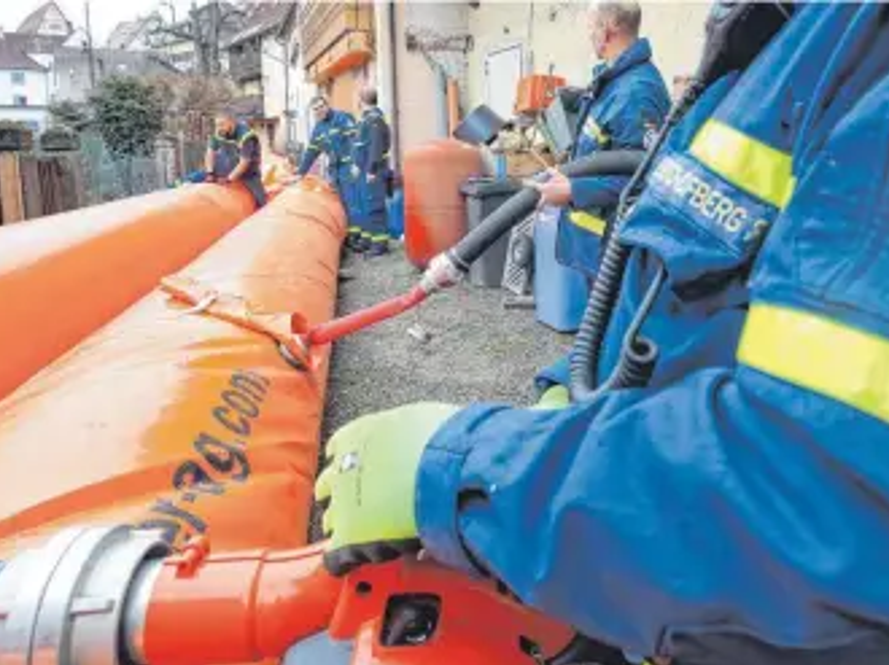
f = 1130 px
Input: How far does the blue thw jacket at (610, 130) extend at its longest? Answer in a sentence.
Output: The physical length of the blue thw jacket at (610, 130) comes to roughly 65.6cm.
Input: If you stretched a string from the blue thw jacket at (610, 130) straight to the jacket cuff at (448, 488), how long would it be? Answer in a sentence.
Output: The segment joining the blue thw jacket at (610, 130) and the jacket cuff at (448, 488) has a length of 245.6cm.
